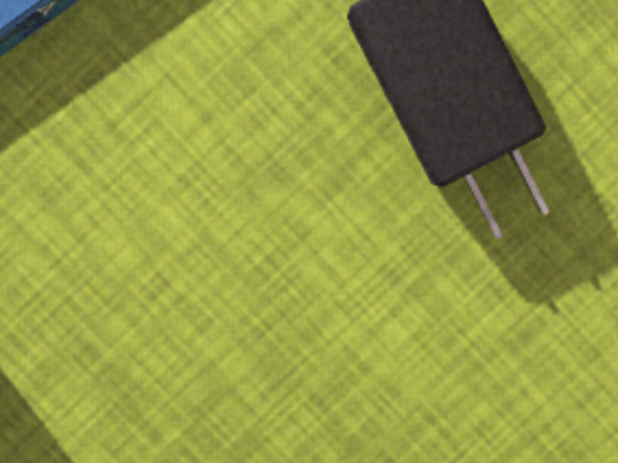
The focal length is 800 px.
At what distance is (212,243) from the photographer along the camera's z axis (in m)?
0.21

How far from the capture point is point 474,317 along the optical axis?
0.20 m

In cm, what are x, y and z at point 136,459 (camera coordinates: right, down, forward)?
(-4.5, 6.0, 21.8)

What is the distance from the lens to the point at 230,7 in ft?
0.68

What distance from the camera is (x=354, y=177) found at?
8.11 inches

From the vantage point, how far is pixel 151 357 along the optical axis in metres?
0.21

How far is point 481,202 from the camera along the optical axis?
7.44 inches

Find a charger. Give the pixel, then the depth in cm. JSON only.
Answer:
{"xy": [448, 75], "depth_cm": 18.0}

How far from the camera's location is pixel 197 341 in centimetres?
21.4

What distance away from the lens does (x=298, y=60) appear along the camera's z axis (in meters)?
0.21
